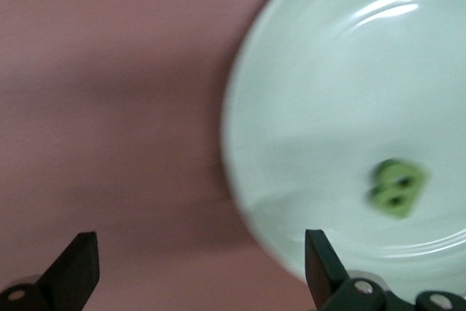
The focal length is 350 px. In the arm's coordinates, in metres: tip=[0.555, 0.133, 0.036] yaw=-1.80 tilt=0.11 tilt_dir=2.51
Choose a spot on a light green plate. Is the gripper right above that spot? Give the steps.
Light green plate: at (377, 59)
Where the gripper would land: (208, 197)
Offset right in the image ≈ 0.088 m
Offset up in the image ≈ 0.079 m
Image right, in the arm's axes = (cos(yaw), sin(yaw)) = (cos(-1.80), sin(-1.80)) = (-0.227, -0.974)
Image up, in the arm's axes = (-sin(yaw), cos(yaw)) = (0.974, -0.227)
Move = offset right × image right + offset up × image up = 0.088 × (-0.227, -0.974) + 0.079 × (0.974, -0.227) = (0.057, -0.104) m
Goal = tip + move = (0.555, 0.133) + (0.057, -0.104) = (0.612, 0.029) m
Length of the move = √(0.057² + (-0.104)²) = 0.119 m
Lined up (within 0.02 m)? 0.119 ≥ 0.02, so no
